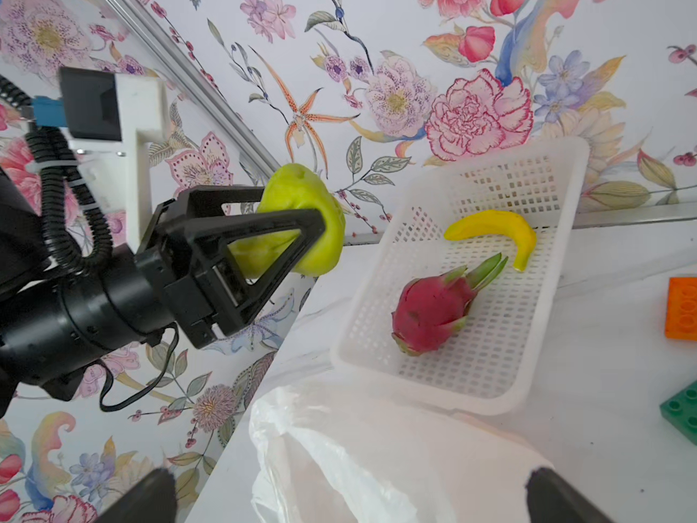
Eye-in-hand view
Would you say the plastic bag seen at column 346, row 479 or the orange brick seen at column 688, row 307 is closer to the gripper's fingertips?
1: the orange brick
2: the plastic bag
2
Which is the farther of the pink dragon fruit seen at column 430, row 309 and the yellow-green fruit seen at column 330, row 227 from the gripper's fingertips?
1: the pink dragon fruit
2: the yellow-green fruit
1
